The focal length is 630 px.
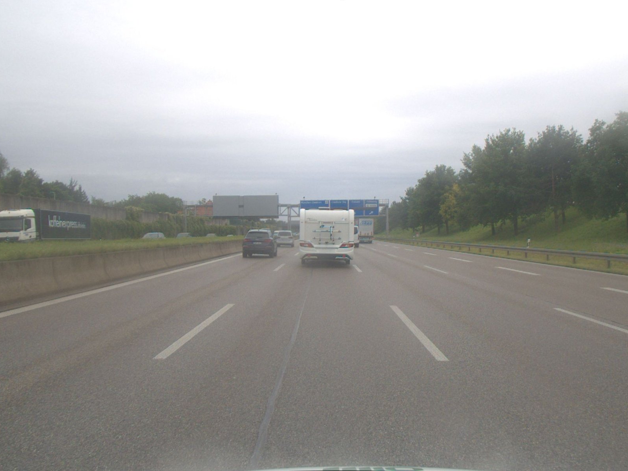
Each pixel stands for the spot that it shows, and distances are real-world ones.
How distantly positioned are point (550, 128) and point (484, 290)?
62.0m

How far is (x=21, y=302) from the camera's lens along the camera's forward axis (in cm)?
1336

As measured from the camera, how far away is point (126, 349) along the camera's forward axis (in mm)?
8425

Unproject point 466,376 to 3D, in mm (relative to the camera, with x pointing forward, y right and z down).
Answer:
(6868, 1665, 1470)

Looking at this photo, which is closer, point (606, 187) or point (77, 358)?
point (77, 358)

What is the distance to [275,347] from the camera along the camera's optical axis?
869 cm

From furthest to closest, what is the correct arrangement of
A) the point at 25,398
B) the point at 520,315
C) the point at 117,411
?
the point at 520,315 > the point at 25,398 > the point at 117,411

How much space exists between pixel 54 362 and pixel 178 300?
6.98 m

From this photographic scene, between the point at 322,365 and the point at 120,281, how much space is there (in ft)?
44.8

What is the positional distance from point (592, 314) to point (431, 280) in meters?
8.78

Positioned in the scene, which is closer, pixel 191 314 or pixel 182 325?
pixel 182 325

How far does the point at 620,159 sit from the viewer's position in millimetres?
48655

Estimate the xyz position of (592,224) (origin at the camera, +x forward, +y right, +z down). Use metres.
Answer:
(62.28, 27.88, -1.01)

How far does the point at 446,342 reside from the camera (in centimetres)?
904

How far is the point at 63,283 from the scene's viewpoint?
15.9m

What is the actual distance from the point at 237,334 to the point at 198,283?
9.51 m

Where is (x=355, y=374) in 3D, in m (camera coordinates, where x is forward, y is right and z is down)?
(7.05, 0.47, 1.47)

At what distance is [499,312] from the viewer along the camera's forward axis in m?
12.4

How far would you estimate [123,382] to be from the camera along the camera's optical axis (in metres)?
6.69

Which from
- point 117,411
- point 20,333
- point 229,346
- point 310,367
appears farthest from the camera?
point 20,333

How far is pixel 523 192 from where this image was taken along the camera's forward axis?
68.4m

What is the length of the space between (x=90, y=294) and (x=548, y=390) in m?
12.0

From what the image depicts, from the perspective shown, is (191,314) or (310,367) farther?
(191,314)
